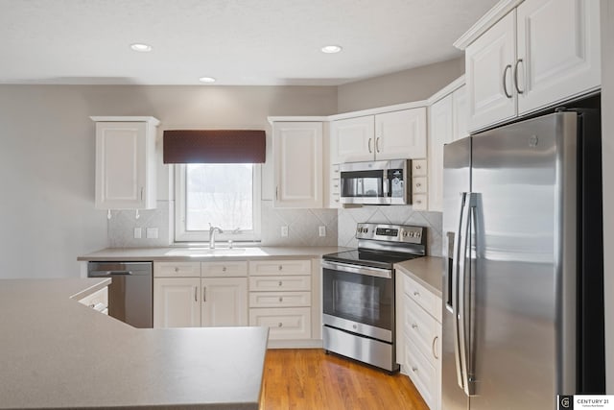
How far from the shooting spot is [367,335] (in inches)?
121

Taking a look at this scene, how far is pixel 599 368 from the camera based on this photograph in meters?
1.15

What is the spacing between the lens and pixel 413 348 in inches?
105

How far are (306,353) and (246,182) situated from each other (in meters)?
1.80

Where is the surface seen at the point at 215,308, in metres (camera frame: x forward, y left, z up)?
(3.44, 0.81, -0.91)

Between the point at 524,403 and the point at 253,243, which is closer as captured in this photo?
the point at 524,403

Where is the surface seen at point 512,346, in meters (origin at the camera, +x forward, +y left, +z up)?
(1.35, -0.71, -0.49)

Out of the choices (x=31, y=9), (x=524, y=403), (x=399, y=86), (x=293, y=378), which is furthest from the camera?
(x=399, y=86)

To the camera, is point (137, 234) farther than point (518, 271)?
Yes

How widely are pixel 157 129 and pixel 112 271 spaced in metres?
1.48

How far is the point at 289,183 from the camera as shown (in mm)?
3695

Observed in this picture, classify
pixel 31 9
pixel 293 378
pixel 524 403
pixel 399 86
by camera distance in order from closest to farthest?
pixel 524 403, pixel 31 9, pixel 293 378, pixel 399 86

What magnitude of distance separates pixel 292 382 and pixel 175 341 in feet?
6.11

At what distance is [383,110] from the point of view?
3277 millimetres

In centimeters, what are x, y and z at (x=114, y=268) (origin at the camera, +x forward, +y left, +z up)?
(334, 165, -54)

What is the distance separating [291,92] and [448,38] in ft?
5.50

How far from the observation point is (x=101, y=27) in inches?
103

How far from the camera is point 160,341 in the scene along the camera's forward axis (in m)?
1.29

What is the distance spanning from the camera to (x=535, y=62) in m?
1.41

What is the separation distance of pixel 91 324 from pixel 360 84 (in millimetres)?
3183

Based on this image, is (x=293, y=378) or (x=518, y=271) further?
(x=293, y=378)

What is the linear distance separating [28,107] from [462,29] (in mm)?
4021

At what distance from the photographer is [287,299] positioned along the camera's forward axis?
11.4 ft
